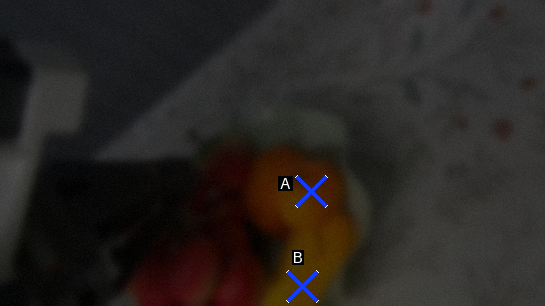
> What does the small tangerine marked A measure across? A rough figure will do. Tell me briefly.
roughly 5 centimetres
